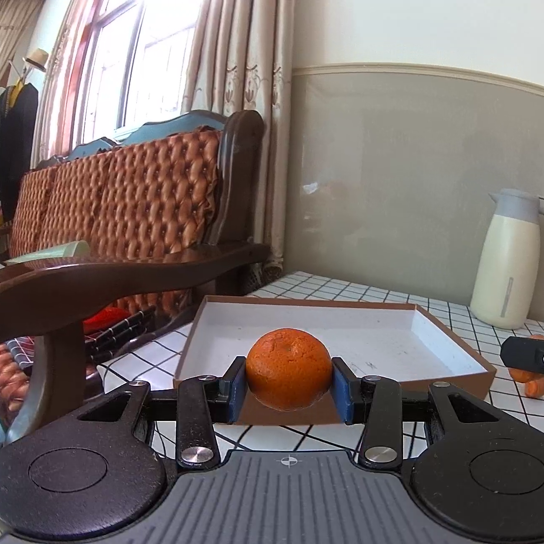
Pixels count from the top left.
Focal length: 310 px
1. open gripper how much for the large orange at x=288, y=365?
Around 38 mm across.
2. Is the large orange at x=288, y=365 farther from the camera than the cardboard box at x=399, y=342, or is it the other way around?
It would be the cardboard box.
